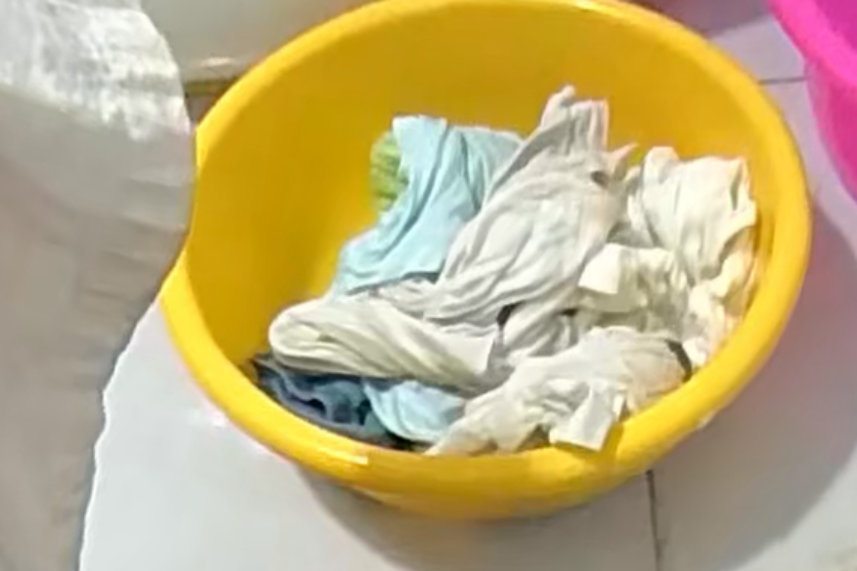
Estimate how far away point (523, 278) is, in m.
0.618
